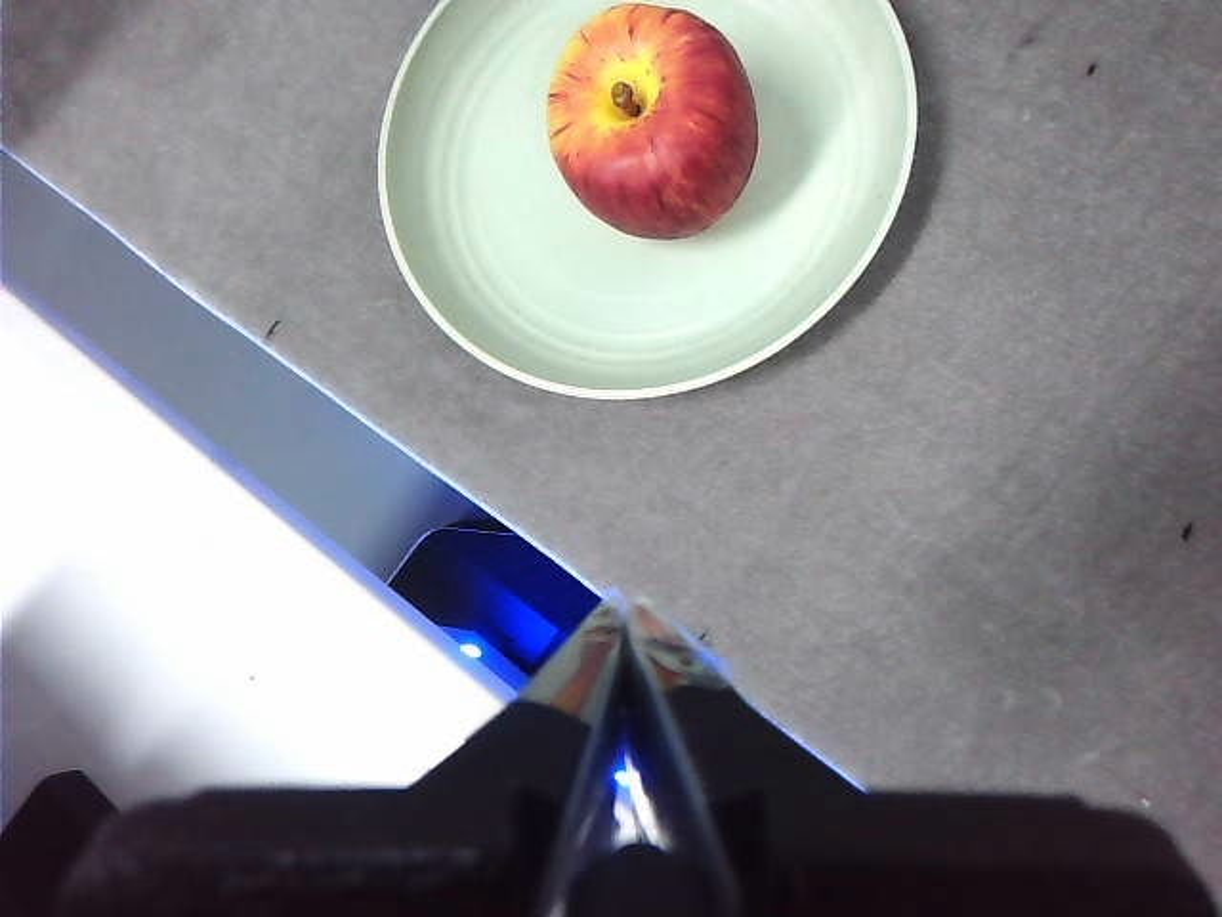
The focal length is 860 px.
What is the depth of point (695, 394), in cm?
32.4
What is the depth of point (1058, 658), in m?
0.283
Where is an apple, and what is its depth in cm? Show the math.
Location: (652, 104)
Edges: (548, 121), (755, 121)
Apparent span = 755 - 548 = 207 px
Actual span ~ 6.7 cm
Depth = focal length * actual span / apparent span = 860 * 6.7 / 207 = 27.8 cm
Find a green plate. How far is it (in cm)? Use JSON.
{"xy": [579, 306], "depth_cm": 33.2}
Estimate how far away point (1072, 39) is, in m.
0.313
